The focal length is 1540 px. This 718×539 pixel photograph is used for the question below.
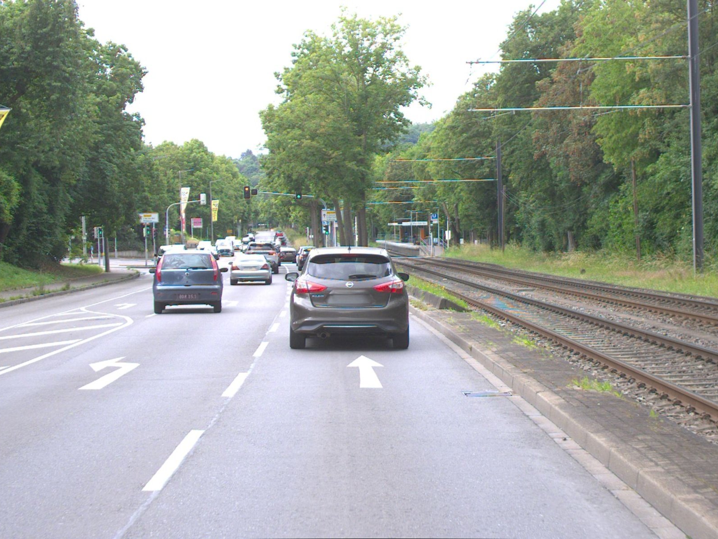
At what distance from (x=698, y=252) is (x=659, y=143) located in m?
4.66

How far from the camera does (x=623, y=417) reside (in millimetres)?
12536

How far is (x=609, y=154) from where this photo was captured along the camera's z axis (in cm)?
7221

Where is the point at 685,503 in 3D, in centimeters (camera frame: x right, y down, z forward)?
(179, 127, 840)

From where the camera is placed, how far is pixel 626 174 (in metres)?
71.6

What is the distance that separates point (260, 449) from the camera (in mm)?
11656

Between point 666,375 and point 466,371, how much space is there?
2794mm

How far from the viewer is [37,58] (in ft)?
197

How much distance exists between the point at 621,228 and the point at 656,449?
6449 cm

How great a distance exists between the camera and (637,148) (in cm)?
6170

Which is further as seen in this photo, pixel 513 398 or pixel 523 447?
pixel 513 398

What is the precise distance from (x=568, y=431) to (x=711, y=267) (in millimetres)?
37313

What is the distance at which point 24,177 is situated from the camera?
7132 cm

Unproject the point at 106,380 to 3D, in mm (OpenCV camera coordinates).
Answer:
(-2921, 1271, 17778)

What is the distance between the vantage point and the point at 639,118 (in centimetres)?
6070

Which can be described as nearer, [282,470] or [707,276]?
[282,470]

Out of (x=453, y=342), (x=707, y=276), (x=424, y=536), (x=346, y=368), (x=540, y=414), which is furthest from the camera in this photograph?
(x=707, y=276)

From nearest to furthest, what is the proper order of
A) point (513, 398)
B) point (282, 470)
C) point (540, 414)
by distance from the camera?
point (282, 470) < point (540, 414) < point (513, 398)

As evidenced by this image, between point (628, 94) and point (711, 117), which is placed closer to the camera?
point (711, 117)

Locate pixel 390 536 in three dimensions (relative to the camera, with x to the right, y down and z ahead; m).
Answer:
(0.17, 1.40, 8.17)

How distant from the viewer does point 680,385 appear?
17.7m

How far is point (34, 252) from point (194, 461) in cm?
6865

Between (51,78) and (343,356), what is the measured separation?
43.5 m
